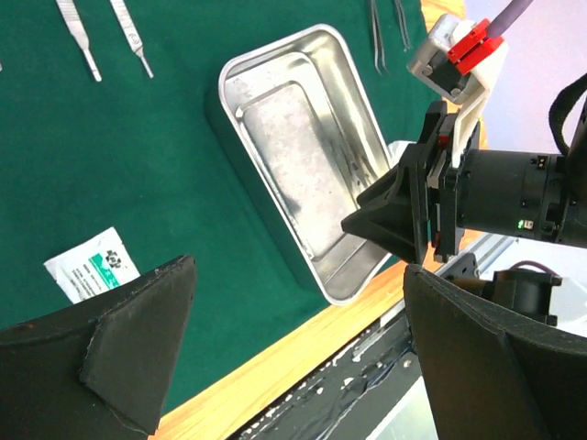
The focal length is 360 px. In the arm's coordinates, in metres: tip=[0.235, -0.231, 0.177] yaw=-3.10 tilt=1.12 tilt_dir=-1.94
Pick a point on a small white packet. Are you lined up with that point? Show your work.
Small white packet: pixel (98, 265)
Spot straight below the gripper: (165, 261)
Gap right in the picture: about -0.047 m
Gap up in the picture: about -0.003 m
Picture right, in the arm's axes = (cos(yaw), sin(yaw)) = (cos(-3.10), sin(-3.10)) = (-0.999, -0.042)
Picture up, in the arm's axes = (-sin(yaw), cos(yaw)) = (0.042, -0.999)
Move = gap right * picture right + gap up * picture up = -0.047 * (-0.999, -0.042) + (-0.003) * (0.042, -0.999) = (0.047, 0.005) m
New position = tip + move = (0.235, -0.231) + (0.047, 0.005) = (0.282, -0.226) m
Length of the move = sqrt(0.047^2 + 0.005^2) = 0.047 m
Lined up (within 0.02 m)? 0.047 >= 0.02, so no
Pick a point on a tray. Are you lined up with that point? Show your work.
Tray: pixel (294, 105)
Spot straight below the gripper: (165, 261)
Gap right in the picture: about 0.120 m
Gap up in the picture: about 0.159 m
Picture right, in the arm's axes = (cos(yaw), sin(yaw)) = (cos(-3.10), sin(-3.10)) = (-0.999, -0.042)
Picture up, in the arm's axes = (-sin(yaw), cos(yaw)) = (0.042, -0.999)
Move = gap right * picture right + gap up * picture up = 0.120 * (-0.999, -0.042) + 0.159 * (0.042, -0.999) = (-0.113, -0.164) m
New position = tip + move = (0.235, -0.231) + (-0.113, -0.164) = (0.122, -0.395) m
Length of the move = sqrt((-0.113)^2 + (-0.164)^2) = 0.199 m
Lined up (within 0.02 m)? 0.199 >= 0.02, so no
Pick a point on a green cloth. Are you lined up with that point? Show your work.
Green cloth: pixel (121, 151)
Spot straight below the gripper: (165, 261)
Gap right in the picture: about -0.038 m
Gap up in the picture: about 0.079 m
Picture right, in the arm's axes = (cos(yaw), sin(yaw)) = (cos(-3.10), sin(-3.10)) = (-0.999, -0.042)
Picture up, in the arm's axes = (-sin(yaw), cos(yaw)) = (0.042, -0.999)
Move = gap right * picture right + gap up * picture up = -0.038 * (-0.999, -0.042) + 0.079 * (0.042, -0.999) = (0.041, -0.077) m
New position = tip + move = (0.235, -0.231) + (0.041, -0.077) = (0.276, -0.308) m
Length of the move = sqrt(0.041^2 + (-0.077)^2) = 0.087 m
Lined up (within 0.02 m)? 0.087 >= 0.02, so no
